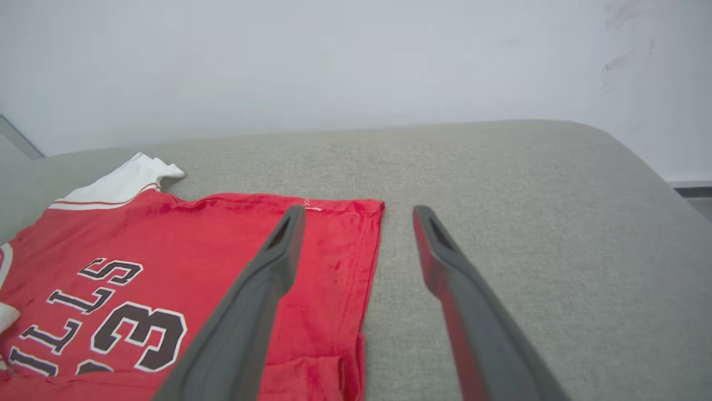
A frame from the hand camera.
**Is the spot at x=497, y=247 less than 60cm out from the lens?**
Yes.

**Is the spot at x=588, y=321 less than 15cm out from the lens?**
No.

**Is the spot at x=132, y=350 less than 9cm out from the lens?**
No.

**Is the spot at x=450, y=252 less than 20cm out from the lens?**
Yes.

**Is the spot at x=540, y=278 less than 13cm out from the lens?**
No.

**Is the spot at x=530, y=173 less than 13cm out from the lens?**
No.

